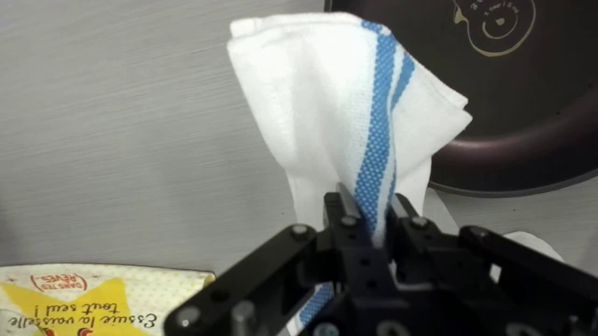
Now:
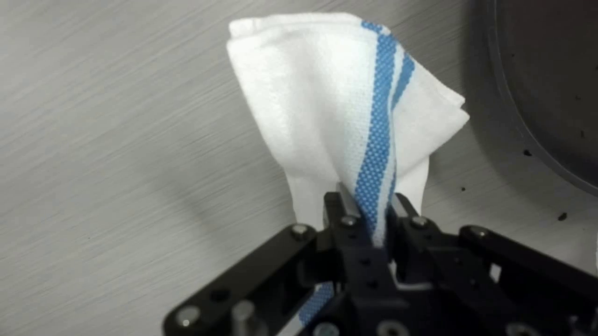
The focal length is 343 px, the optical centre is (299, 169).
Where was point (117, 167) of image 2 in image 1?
[68, 54]
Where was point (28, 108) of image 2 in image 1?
out of view
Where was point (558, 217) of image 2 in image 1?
hidden
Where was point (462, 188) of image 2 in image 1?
hidden
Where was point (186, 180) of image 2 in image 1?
[119, 78]
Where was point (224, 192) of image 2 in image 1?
[146, 96]
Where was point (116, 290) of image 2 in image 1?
[56, 151]
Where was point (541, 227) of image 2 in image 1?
hidden
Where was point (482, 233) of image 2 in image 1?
on the gripper
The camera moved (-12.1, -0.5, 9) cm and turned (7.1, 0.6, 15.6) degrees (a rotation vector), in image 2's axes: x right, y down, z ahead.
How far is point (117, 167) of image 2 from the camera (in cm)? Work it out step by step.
In image 1: (68, 54)
Lens distortion: small
Corrected for the turn = (68, 54) rotated by (-7.1, -0.6, -15.6) degrees = (51, 163)
Shift in x = 51 - 117 = -66 px
Pixels from centre = 51 - 299 = -248 px
Depth = (focal length · move right - pixels from centre · move ahead) / shift = (343 · (-12.1) - (-248) · 9) / (-66) = (-4150.3 - (-2232)) / (-66) = -1918.3 / (-66) = 29.1 cm
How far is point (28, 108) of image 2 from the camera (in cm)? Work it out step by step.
In image 1: out of view, so can't triangulate
Estimated depth ≈ 27.5 cm
